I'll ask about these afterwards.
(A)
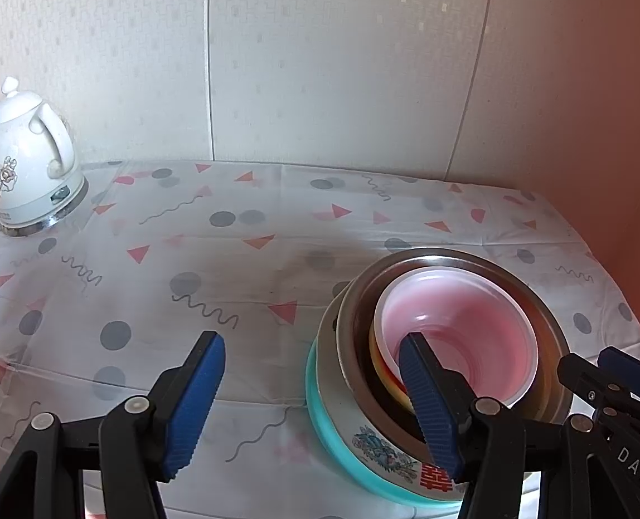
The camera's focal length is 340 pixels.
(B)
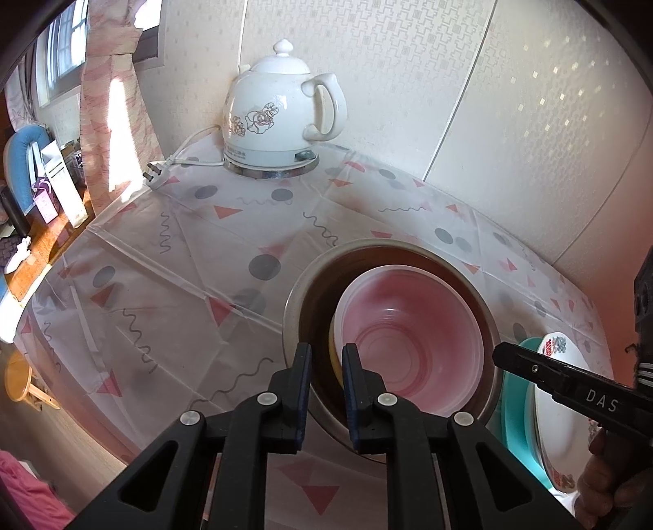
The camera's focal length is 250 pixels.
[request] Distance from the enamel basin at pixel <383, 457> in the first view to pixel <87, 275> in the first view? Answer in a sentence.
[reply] It comes to 31.9 cm.
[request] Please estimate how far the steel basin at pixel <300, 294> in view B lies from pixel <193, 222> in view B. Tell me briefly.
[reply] Just about 17.8 cm.
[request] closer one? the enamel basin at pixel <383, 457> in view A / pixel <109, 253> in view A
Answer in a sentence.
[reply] It's the enamel basin at pixel <383, 457> in view A.
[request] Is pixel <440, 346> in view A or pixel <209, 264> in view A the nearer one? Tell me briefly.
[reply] Pixel <440, 346> in view A, by the look of it.
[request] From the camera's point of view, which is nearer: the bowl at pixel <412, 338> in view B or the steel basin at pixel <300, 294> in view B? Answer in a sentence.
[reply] The steel basin is in front.
